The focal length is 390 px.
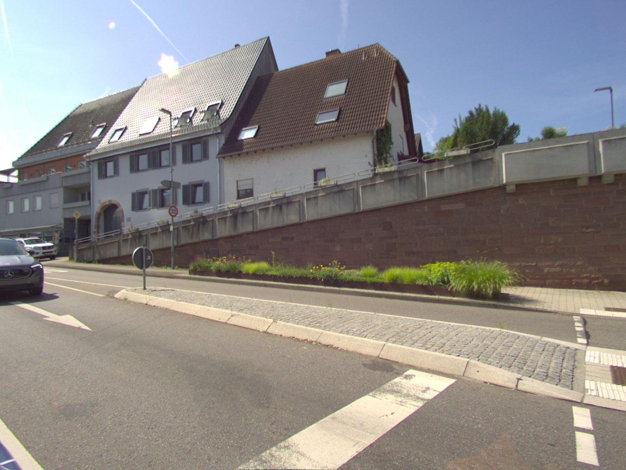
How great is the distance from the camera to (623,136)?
11.9 meters

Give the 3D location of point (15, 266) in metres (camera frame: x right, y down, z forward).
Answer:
(-7.76, 0.80, 9.64)

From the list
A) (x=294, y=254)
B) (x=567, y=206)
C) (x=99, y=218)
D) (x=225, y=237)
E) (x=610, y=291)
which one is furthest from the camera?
(x=99, y=218)

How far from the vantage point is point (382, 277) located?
1267cm

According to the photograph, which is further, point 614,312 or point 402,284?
point 402,284

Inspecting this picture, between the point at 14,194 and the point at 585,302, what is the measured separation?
42.9 m

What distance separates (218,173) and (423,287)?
17.1 metres

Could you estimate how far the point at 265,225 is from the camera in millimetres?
17897

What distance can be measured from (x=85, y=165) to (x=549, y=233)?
115 ft

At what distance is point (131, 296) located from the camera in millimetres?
9189

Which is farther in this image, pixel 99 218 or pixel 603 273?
pixel 99 218

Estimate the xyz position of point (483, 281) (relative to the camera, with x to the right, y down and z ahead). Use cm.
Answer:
(445, 119, 1061)

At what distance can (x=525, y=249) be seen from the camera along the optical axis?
13.3 meters

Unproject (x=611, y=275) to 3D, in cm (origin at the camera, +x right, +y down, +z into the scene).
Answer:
(888, 118, 1234)

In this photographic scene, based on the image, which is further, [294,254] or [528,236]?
[294,254]

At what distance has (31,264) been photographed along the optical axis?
10.0 metres

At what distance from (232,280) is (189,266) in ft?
21.0

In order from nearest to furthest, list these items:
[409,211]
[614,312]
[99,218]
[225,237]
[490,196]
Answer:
[614,312] → [490,196] → [409,211] → [225,237] → [99,218]

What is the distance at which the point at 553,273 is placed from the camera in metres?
13.0

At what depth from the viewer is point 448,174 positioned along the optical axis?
46.9 ft

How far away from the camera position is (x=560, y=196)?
508 inches

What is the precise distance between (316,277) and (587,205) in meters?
8.63

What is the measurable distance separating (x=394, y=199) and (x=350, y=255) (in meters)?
2.82
